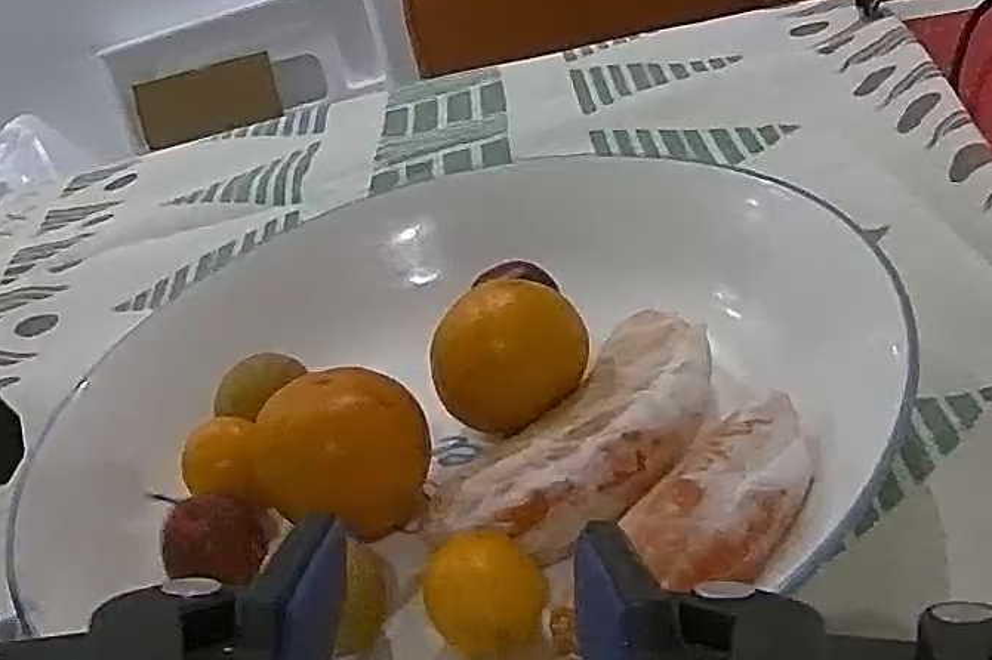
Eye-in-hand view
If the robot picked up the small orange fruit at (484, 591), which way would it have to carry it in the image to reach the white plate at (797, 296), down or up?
up

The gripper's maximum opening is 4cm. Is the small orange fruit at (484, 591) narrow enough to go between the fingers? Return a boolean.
True

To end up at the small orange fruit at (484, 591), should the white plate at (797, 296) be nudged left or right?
left

